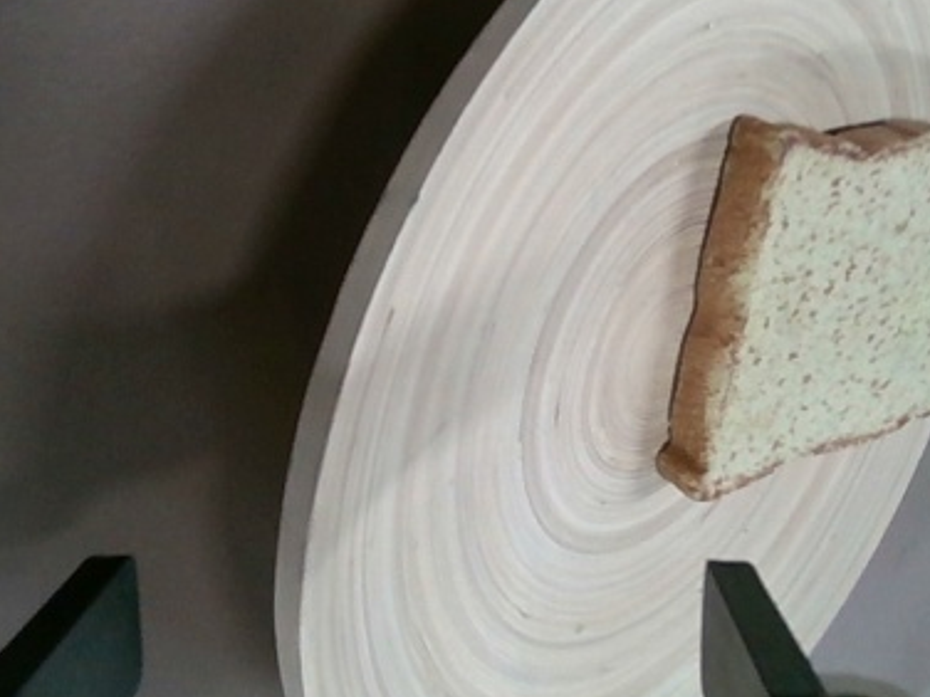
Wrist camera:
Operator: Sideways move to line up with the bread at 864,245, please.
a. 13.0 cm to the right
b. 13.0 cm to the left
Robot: a
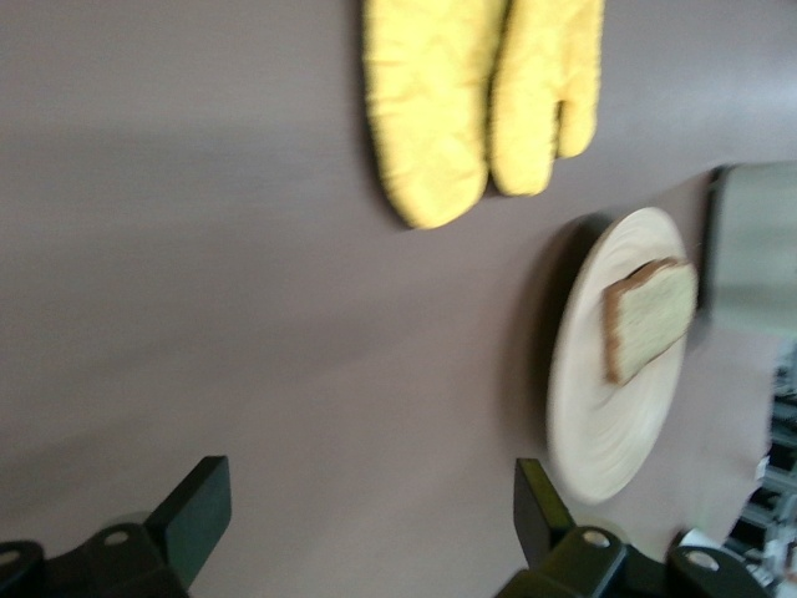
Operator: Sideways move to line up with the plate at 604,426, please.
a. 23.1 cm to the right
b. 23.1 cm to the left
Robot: a
